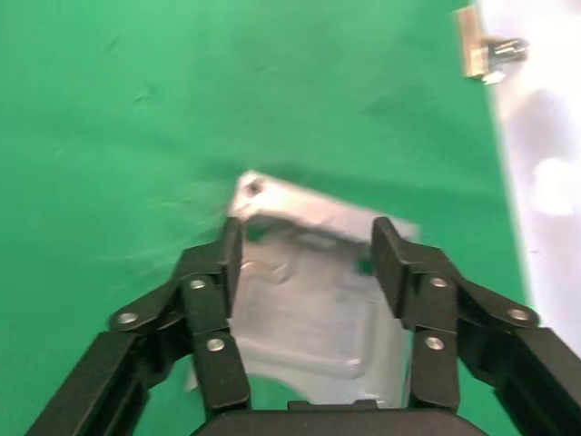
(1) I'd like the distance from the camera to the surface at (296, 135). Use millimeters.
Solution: The surface at (296, 135) sits about 262 millimetres away.
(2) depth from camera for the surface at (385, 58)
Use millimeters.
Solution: Somewhere near 304 millimetres.
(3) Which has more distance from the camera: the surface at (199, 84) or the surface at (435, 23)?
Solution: My answer is the surface at (435, 23).
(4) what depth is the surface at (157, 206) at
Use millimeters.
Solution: Close to 228 millimetres.
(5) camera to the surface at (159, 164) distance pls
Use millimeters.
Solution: Maybe 234 millimetres.
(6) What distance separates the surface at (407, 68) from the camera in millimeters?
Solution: Somewhere near 308 millimetres.
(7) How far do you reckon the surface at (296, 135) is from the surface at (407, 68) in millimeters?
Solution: roughly 116 millimetres
